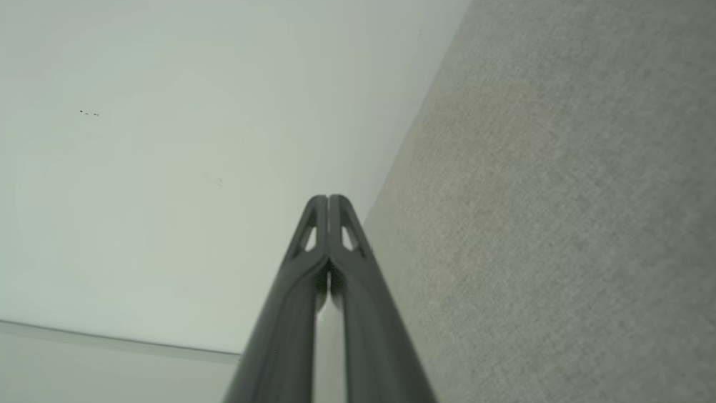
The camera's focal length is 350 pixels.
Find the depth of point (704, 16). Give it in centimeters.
About 14.0 centimeters
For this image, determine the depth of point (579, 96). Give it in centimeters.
About 19.0 centimeters
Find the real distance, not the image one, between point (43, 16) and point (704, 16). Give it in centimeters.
About 70.1 centimeters
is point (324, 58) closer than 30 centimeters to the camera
Nope
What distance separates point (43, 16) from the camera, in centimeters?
About 44.4 centimeters
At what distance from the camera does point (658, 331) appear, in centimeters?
About 13.8 centimeters
